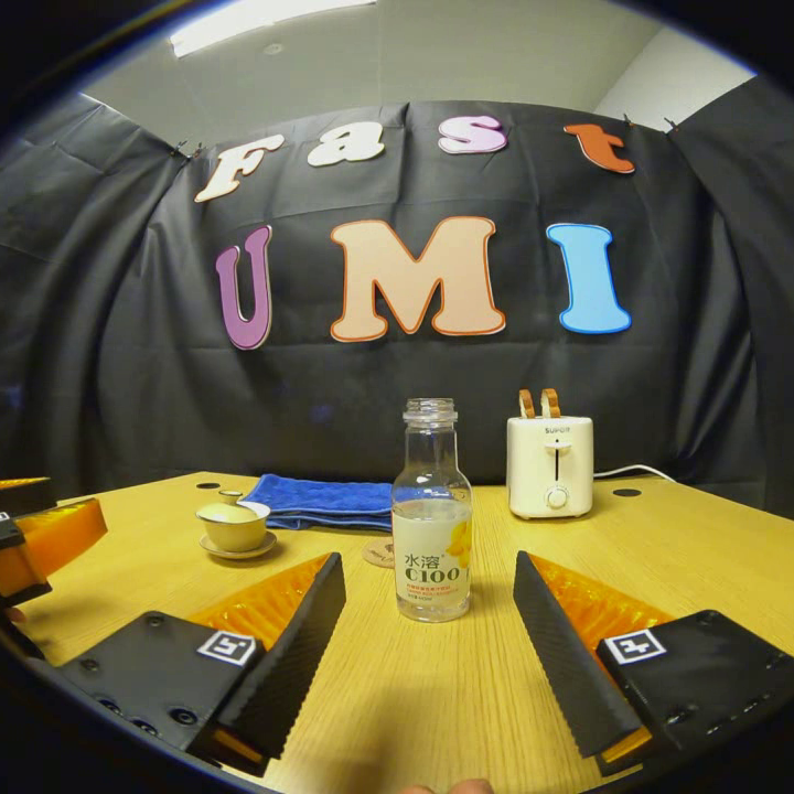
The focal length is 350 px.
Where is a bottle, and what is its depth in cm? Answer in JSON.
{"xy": [428, 486], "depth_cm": 23.5}
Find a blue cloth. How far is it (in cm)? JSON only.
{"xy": [306, 503], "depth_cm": 47.6}
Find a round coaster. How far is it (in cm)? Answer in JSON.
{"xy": [379, 555], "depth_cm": 36.6}
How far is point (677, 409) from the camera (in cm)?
64.2
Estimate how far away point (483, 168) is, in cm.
68.6
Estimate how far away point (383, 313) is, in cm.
69.2
